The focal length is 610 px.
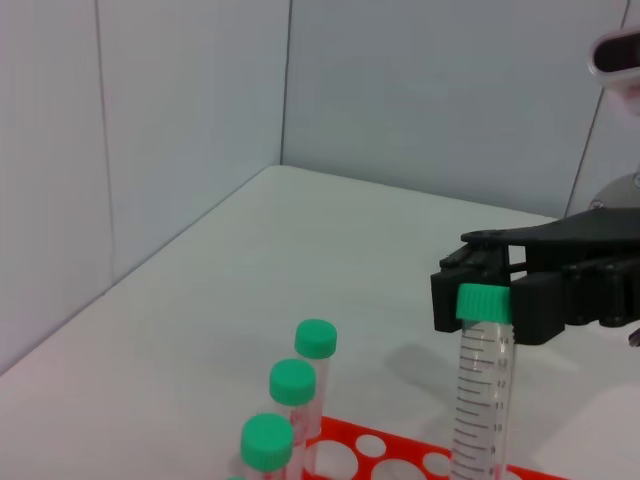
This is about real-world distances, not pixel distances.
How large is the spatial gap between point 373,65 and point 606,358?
1.384 ft

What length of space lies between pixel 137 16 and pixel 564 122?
485 mm

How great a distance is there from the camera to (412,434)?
0.41 meters

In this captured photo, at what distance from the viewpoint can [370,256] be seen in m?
0.61

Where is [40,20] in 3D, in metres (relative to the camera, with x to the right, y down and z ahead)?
(-0.167, -0.137, 0.377)

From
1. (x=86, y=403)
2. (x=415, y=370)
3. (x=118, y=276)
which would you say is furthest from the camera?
(x=118, y=276)

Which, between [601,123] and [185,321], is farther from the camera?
[601,123]

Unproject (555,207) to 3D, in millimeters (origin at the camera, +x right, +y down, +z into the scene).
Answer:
(296, -43, 749)

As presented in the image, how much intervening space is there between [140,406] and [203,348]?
0.234 ft

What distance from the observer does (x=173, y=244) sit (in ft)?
1.94

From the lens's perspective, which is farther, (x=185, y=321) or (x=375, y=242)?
(x=375, y=242)

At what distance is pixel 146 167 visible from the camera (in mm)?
524

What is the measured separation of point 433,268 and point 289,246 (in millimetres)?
145

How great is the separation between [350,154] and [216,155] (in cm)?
21.2

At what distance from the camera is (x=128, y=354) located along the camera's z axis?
0.45m

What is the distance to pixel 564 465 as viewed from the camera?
1.300 ft

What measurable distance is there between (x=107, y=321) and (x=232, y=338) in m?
0.10

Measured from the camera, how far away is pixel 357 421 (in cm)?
41.0

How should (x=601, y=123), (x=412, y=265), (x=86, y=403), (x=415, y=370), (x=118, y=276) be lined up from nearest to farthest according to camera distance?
(x=86, y=403) → (x=415, y=370) → (x=118, y=276) → (x=412, y=265) → (x=601, y=123)

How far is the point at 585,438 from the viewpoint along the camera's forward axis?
16.52 inches

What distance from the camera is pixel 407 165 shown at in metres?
0.78

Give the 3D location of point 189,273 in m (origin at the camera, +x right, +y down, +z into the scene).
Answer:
(-0.111, 0.028, 0.549)

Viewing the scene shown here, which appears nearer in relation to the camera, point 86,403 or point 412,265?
point 86,403
